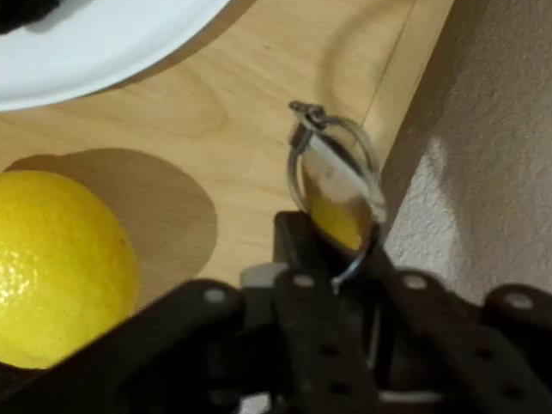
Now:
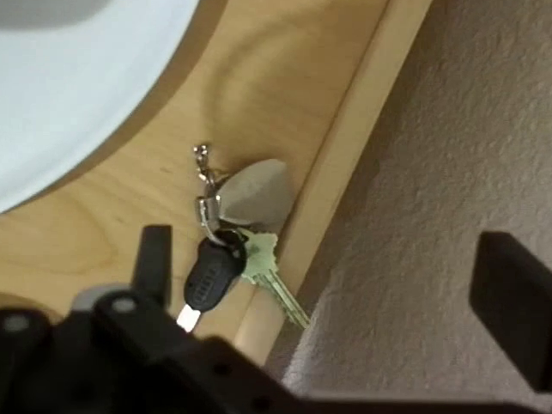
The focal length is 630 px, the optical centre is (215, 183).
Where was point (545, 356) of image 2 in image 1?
on the gripper
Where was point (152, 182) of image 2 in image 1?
[255, 58]
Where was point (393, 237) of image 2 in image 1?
[471, 139]
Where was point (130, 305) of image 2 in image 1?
on the gripper
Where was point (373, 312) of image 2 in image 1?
[454, 208]
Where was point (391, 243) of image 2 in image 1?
[470, 145]
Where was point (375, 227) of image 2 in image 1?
[453, 133]
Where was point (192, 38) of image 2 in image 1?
out of view
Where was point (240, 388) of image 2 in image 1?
on the gripper
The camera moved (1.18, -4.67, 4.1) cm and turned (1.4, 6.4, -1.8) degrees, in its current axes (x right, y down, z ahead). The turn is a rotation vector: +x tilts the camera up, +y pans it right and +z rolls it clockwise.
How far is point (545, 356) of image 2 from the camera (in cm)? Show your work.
In image 1: it moves with the camera, so can't triangulate
Depth ≈ 13.0 cm
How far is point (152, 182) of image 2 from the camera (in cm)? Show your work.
In image 1: (255, 58)
Lens distortion: small
Without the rotation = (255, 58) rotated by (-1.4, -6.4, 1.8) degrees = (188, 74)
Disparity in y = 74 - 182 = -108 px
Pixels from centre = 74 - 183 = -109 px
Depth = (focal length * move down - pixels from centre * move ahead) / disparity = (630 * (-4.67) - (-109) * 4.1) / (-108) = (-2942.1 - (-446.9)) / (-108) = -2495.2 / (-108) = 23.1 cm
